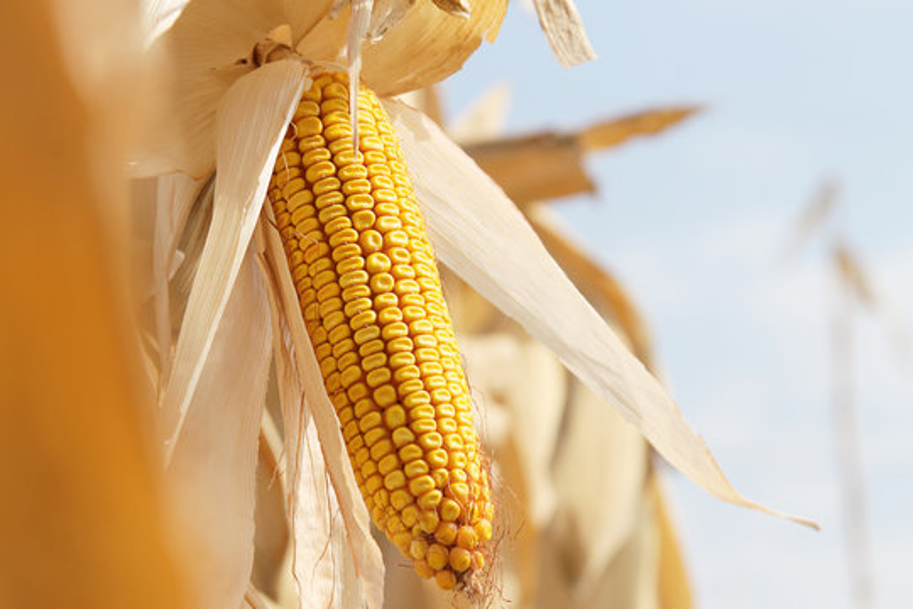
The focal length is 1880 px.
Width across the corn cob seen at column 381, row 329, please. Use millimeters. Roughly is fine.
46 mm
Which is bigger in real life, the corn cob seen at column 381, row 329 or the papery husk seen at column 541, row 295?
the papery husk
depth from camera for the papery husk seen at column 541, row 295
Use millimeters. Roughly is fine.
689 mm
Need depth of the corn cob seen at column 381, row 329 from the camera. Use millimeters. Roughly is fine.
634 mm
